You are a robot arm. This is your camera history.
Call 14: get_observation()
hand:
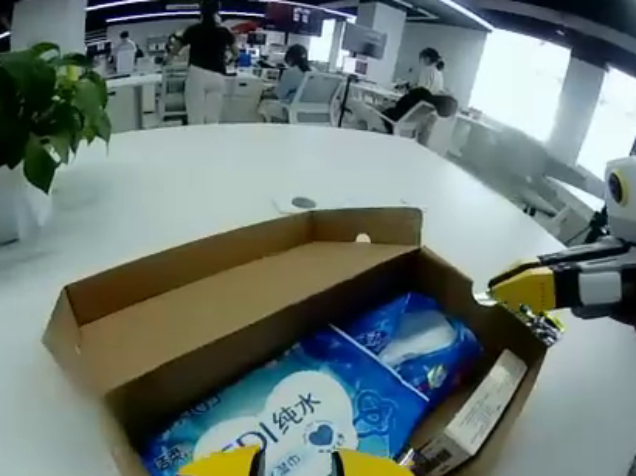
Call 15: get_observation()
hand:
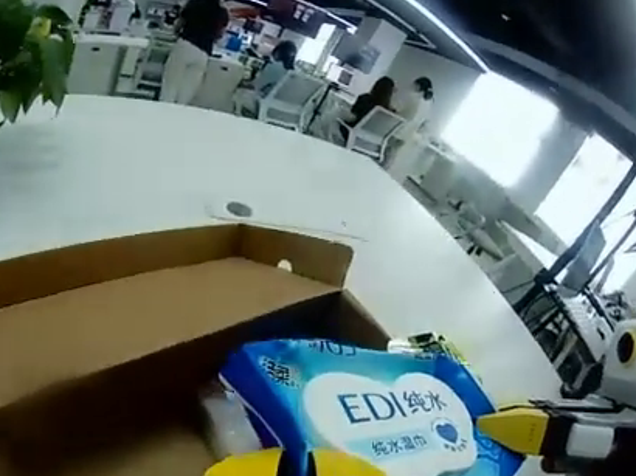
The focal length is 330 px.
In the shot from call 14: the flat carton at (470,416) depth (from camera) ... 0.175 meters
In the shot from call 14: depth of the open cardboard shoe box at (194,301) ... 0.241 meters
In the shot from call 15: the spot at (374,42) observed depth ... 4.828 meters
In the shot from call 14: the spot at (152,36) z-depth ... 4.542 meters
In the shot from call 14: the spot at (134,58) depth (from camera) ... 3.911 meters
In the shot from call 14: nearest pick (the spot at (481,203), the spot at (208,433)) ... the spot at (208,433)
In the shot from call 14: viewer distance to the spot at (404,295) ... 0.272 meters
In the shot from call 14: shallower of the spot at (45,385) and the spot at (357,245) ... the spot at (45,385)
